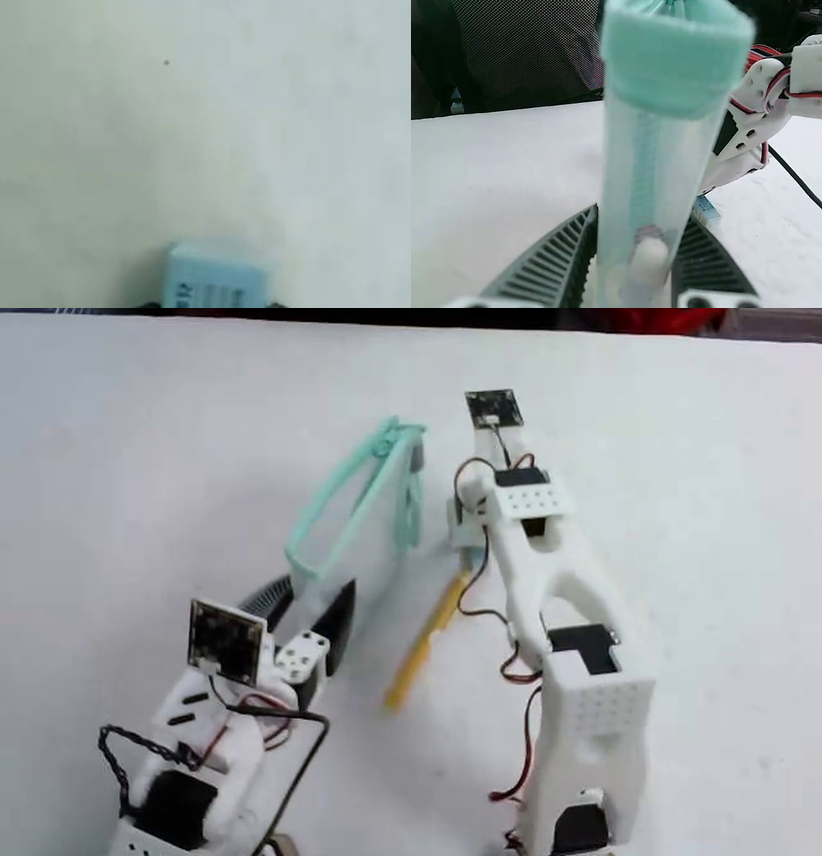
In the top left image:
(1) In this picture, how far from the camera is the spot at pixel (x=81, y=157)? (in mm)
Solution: 146 mm.
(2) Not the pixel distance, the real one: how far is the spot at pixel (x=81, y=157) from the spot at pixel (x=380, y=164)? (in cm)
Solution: 6.1 cm.
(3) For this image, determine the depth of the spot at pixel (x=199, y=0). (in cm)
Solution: 14.5 cm.
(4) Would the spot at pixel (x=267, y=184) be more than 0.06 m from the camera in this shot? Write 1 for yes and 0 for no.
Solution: 1
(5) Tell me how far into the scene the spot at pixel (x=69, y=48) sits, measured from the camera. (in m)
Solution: 0.145 m.
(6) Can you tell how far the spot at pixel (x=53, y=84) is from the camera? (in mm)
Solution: 145 mm.
